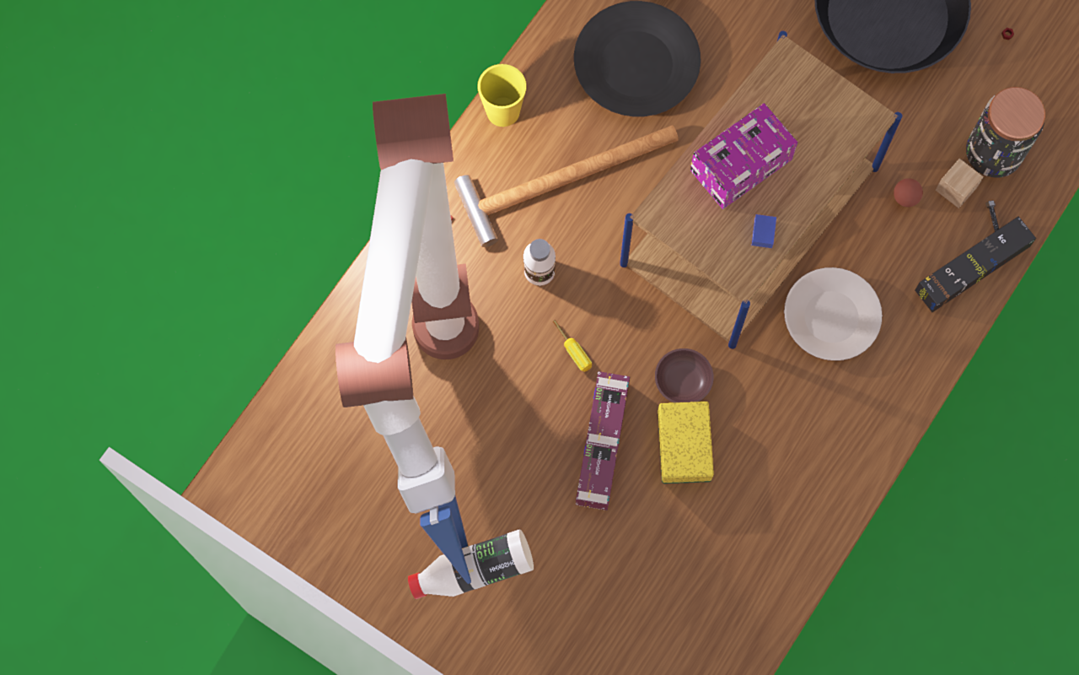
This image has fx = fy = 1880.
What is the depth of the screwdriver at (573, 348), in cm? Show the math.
Real size ≈ 9.0 cm
Edges: (553, 320), (588, 369)
Size in pixels = √((588 − 553)² + (369 − 320)²) = 60 px
Distance from the camera = focal length × real size / size in pixels = 1880 × 9.0 / 60 = 282.0 cm
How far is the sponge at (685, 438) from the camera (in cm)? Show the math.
Real size ≈ 11.5 cm
Edges: (683, 403), (688, 482)
Size in pixels = √((688 − 683)² + (482 − 403)²) = 79 px
Distance from the camera = focal length × real size / size in pixels = 1880 × 11.5 / 79 = 273.7 cm
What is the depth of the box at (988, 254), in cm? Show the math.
Real size ≈ 19.3 cm
Edges: (922, 299), (1028, 228)
Size in pixels = √((1028 − 922)² + (299 − 228)²) = 128 px
Distance from the camera = focal length × real size / size in pixels = 1880 × 19.3 / 128 = 283.5 cm
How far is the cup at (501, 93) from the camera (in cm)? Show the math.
Real size ≈ 9.2 cm
Edges: (501, 64), (501, 126)
Size in pixels = 126 − 64 = 62 px
Distance from the camera = focal length × real size / size in pixels = 1880 × 9.2 / 62 = 279.0 cm
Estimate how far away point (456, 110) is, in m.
3.827
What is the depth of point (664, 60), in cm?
289.0
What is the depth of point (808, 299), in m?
2.773
